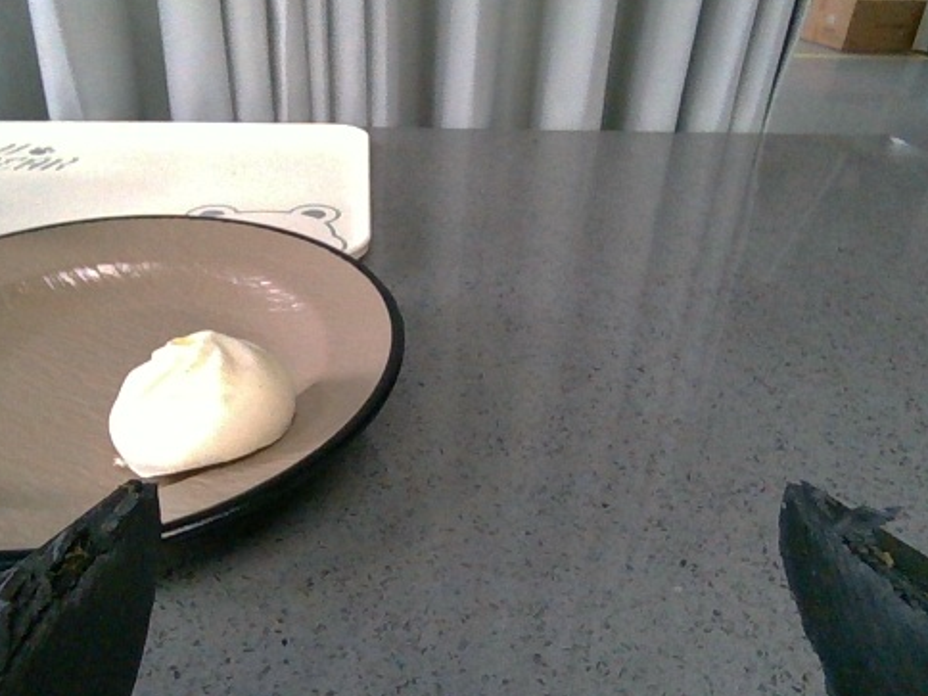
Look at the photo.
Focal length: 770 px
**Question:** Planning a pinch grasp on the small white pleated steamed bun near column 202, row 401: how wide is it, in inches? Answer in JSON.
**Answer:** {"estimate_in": 2.4}

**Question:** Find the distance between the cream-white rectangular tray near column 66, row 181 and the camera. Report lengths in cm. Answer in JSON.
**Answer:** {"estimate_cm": 56.6}

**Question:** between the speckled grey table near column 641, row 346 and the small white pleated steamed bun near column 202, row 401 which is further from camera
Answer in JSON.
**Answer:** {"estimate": "speckled grey table"}

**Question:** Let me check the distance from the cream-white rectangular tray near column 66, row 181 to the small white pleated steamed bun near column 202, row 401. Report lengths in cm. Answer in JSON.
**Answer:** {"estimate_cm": 40.5}

